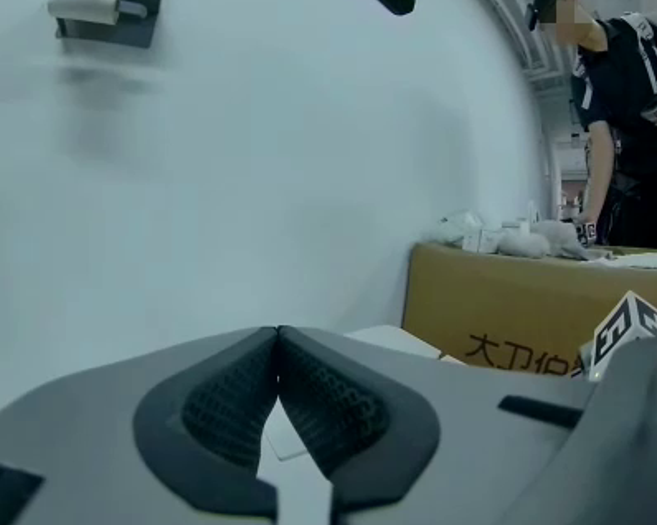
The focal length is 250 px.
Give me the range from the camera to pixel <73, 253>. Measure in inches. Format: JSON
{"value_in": 10.8}
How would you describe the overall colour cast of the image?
Cool, slightly blue-green
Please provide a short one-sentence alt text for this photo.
A robot gripper with dark fingers faces a white surface, with a cardboard box and a person in dark clothing to the right.
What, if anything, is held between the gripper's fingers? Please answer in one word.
Nothing
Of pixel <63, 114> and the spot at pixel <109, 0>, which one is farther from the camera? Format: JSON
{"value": "pixel <63, 114>"}
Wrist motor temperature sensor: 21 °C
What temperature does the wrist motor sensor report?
21 °C
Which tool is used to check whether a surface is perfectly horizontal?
A spirit level
